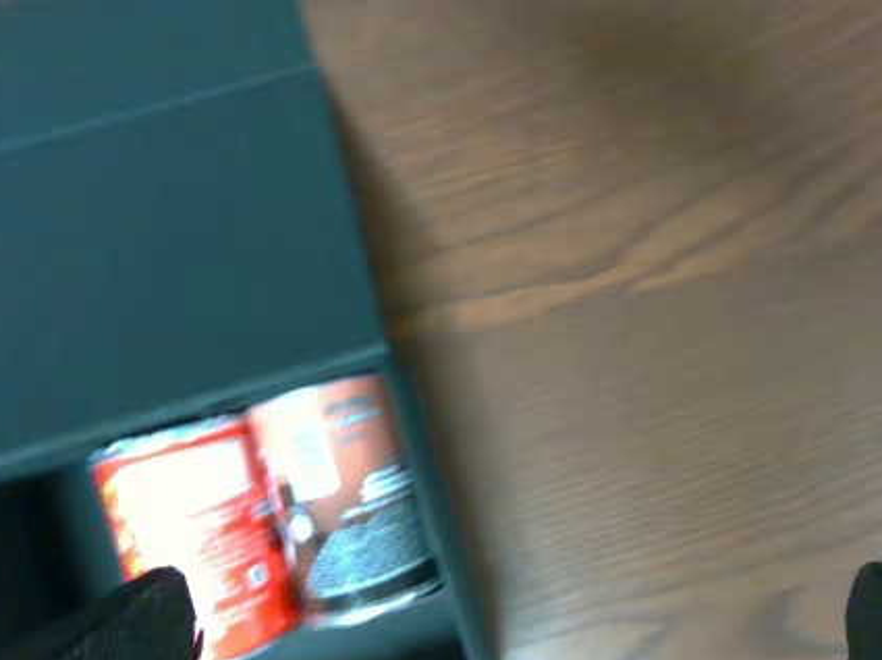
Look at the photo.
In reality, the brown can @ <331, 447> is sixty millimetres wide.
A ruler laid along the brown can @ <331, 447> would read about ninety-nine millimetres.
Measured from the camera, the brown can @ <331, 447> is two hundred eighty-four millimetres away.
